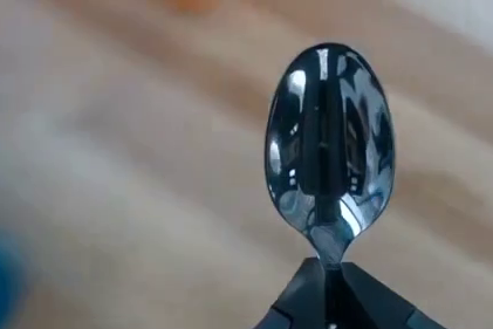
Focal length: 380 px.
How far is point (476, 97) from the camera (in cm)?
15.5
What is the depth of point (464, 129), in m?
0.155
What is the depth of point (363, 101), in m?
0.098
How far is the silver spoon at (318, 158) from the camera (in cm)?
10.6
